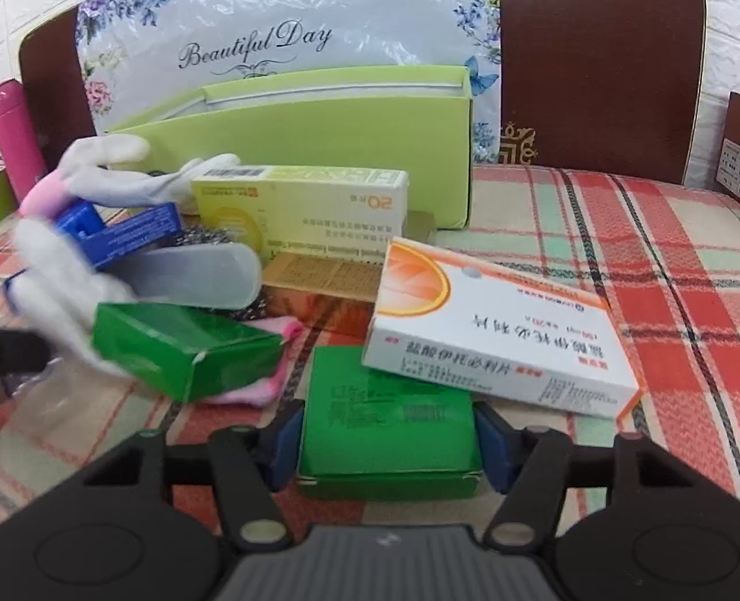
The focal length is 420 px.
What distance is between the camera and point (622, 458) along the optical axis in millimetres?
73

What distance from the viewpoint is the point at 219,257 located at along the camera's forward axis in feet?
0.544

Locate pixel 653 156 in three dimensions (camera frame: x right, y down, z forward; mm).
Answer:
(280, -145, 339)

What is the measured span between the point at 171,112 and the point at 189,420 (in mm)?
309

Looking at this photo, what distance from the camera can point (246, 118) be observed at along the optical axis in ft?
0.801

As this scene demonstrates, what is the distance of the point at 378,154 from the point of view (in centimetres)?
24.5

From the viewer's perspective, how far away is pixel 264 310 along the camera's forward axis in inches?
8.27

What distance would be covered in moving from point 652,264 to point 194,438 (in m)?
0.277

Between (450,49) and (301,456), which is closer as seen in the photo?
(301,456)

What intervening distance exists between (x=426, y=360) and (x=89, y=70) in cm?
52.7

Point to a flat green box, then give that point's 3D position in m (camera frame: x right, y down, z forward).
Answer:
[386,422], at (0.005, 0.037, 0.125)

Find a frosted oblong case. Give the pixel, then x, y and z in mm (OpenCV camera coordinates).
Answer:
(197, 273), at (-73, -12, 171)

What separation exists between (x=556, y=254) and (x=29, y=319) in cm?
28.1

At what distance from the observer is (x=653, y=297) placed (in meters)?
0.210

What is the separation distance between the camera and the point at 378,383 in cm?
14.2

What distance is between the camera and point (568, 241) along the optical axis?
25.9 centimetres

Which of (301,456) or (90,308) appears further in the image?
(90,308)

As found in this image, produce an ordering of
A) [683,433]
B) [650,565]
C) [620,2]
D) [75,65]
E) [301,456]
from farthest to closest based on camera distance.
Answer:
1. [75,65]
2. [620,2]
3. [683,433]
4. [301,456]
5. [650,565]

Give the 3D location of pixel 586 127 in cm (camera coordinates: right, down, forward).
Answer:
(20.3, -16.5, 34.4)

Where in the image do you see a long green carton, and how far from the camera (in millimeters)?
(186, 347), 129 millimeters
